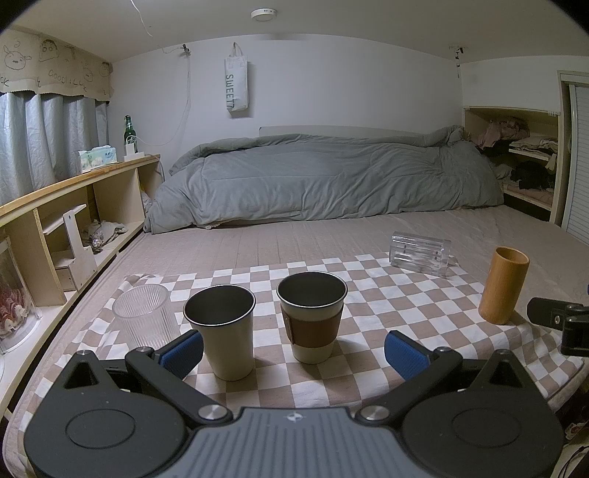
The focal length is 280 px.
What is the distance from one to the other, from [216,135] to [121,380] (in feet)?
4.831

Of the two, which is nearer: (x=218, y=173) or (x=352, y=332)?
(x=352, y=332)

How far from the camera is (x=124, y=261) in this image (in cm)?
78.1

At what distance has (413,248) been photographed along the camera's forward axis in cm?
55.3

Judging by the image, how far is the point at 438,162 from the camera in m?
1.337

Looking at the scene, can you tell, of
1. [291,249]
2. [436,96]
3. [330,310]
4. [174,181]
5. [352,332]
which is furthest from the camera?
[436,96]

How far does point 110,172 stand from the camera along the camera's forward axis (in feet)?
2.548

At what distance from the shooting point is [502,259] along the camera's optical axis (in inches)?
13.20

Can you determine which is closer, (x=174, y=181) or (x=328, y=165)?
(x=174, y=181)

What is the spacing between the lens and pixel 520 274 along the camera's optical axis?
0.322 meters

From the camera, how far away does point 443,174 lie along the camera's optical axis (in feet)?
4.113

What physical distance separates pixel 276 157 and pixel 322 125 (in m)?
0.399

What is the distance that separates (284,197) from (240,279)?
2.100 feet

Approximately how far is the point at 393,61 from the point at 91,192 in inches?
70.28

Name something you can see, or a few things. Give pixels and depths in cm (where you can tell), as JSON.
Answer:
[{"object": "upright ribbed glass", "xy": [145, 316]}, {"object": "plain steel cup", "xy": [223, 331], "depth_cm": 27.2}, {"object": "bamboo cup", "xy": [503, 285], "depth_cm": 34.3}, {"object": "sleeved steel cup", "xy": [313, 316], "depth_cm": 29.9}]

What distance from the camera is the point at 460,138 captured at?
4.542ft

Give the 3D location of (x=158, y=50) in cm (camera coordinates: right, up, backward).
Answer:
(-73.8, 118.9, -100.9)

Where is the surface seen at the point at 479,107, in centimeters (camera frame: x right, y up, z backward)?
(120.8, 104.3, -125.2)
